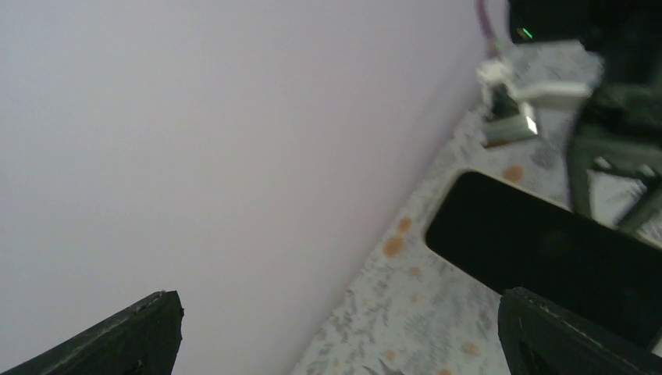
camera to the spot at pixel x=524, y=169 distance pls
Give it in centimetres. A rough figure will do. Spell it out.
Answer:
Forty-five centimetres.
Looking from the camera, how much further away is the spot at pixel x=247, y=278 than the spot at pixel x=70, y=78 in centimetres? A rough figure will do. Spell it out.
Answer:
Thirteen centimetres.
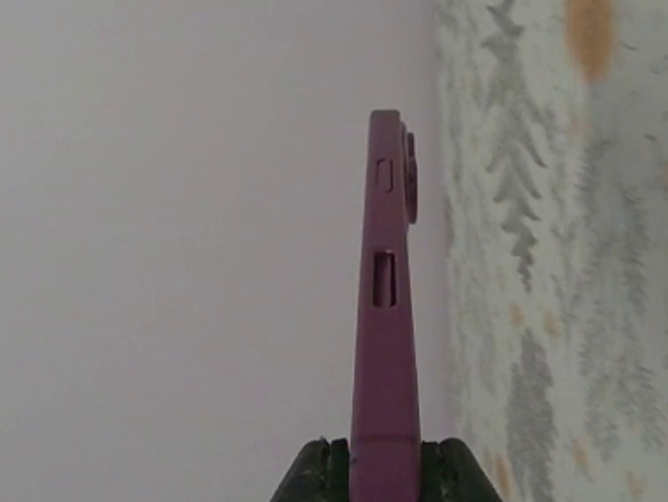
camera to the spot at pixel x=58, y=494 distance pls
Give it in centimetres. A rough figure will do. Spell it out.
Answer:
Sixty-four centimetres.
